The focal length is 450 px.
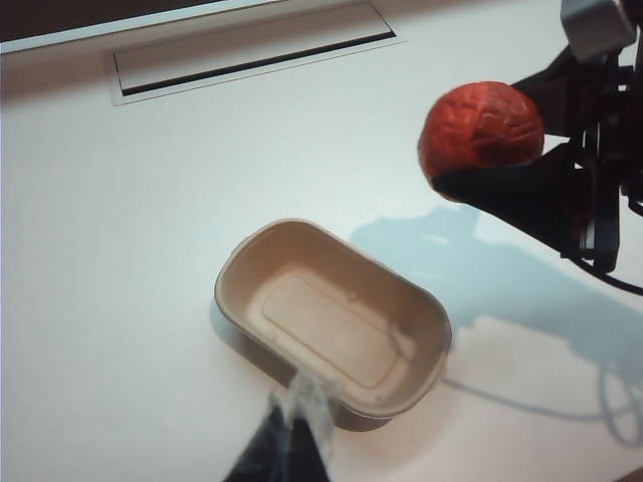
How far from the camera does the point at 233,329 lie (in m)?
0.40

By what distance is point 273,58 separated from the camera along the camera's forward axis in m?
0.61

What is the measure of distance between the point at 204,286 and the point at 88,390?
0.400ft

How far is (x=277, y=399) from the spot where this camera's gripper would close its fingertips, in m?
0.29

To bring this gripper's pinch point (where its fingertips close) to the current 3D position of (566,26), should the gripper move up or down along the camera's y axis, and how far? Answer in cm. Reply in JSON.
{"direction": "up", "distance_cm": 13.3}

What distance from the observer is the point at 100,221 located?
459mm

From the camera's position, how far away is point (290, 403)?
14.21 inches

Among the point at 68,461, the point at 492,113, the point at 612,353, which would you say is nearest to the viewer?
the point at 492,113

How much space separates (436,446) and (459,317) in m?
0.11

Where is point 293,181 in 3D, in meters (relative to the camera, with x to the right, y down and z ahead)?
(-0.039, -0.066, 0.493)

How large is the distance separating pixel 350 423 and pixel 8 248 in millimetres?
361

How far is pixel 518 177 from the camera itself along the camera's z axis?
243mm

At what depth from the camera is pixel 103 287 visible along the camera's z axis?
1.373 feet

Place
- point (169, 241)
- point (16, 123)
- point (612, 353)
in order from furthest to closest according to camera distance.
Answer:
point (16, 123) > point (169, 241) > point (612, 353)

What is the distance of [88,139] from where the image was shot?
1.712 feet

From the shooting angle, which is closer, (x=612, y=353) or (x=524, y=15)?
(x=612, y=353)

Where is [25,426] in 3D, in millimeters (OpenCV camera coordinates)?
(-234, 142, 351)

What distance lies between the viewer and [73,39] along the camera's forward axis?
0.62 m

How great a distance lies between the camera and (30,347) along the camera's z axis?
1.266 feet

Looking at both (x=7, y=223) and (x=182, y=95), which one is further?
(x=182, y=95)

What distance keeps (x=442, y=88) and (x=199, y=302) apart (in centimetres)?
39.9

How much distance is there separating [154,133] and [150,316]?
0.23 metres

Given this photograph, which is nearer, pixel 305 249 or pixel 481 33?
pixel 305 249

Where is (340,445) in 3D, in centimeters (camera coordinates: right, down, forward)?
(0.8, 15.5, 34.8)

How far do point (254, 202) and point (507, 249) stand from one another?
0.851 ft

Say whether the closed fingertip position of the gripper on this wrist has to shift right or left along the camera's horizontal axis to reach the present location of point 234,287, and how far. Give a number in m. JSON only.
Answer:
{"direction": "left", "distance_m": 0.071}

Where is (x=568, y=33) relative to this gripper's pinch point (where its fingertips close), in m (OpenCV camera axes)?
(0.115, -0.131, 0.108)
